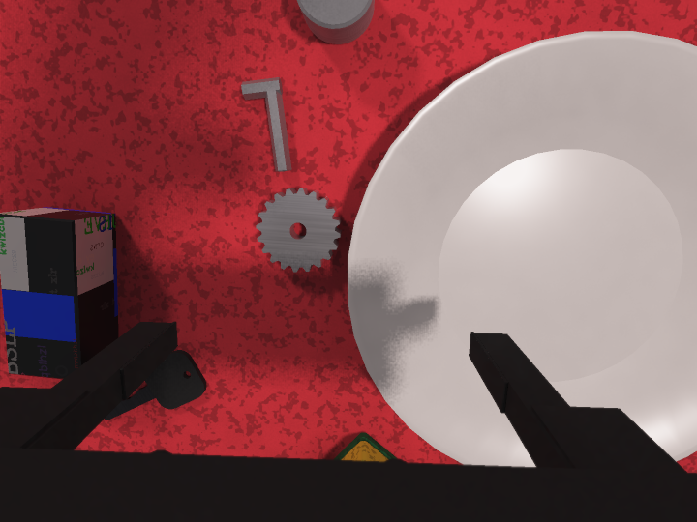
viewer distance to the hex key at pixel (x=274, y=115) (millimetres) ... 188
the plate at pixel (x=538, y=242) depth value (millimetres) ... 196
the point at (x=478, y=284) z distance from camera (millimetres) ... 202
